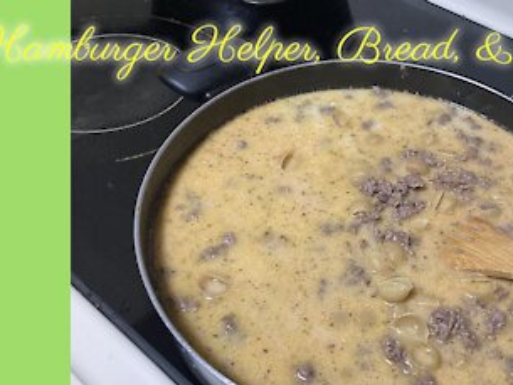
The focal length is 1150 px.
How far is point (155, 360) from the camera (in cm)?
70.7
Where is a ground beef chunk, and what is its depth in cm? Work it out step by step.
Pixel: (394, 194)
Endpoints: (360, 187), (426, 204)
Size in pixels = sqrt((426 - 360)^2 + (204 - 187)^2) = 68 px
Real size: about 4.6 cm
Depth = focal length * real size / size in pixels = 1150 * 4.6 / 68 = 77.8 cm
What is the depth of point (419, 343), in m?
0.699
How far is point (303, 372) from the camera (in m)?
0.682
